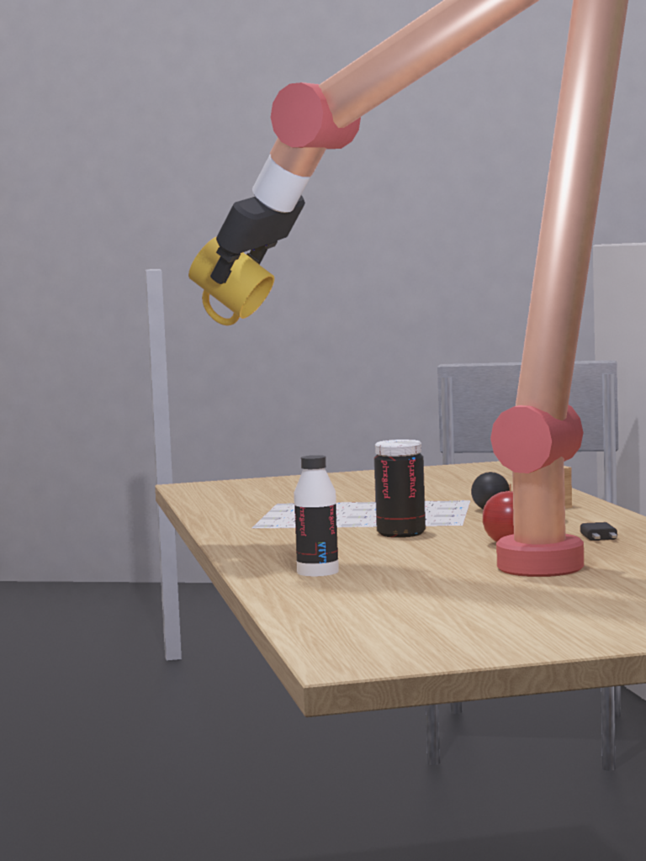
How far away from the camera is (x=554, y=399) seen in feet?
5.96

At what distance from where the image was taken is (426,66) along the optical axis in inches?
73.22

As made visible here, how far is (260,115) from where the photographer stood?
205.41 inches

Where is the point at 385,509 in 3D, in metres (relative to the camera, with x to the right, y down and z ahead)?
(0.084, 0.105, 2.101)

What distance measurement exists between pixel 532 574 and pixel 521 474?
0.384 ft

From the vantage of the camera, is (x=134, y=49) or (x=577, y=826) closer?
(x=577, y=826)

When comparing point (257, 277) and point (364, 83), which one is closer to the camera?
point (364, 83)

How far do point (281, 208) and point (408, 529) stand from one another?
0.46 m

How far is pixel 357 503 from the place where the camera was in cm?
240.1

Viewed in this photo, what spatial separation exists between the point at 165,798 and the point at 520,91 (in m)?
2.71

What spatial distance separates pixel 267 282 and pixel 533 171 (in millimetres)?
3117

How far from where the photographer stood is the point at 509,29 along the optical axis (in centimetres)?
501.3

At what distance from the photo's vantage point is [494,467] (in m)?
2.73

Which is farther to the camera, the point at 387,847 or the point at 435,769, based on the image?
the point at 435,769

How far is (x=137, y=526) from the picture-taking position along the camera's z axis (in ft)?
18.00

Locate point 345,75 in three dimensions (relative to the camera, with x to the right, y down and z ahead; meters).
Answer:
(0.027, -0.429, 1.901)

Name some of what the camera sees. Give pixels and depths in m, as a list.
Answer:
- mug [237, 287]: 2.040 m
- jar [399, 488]: 2.091 m

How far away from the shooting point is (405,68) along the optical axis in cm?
186.1
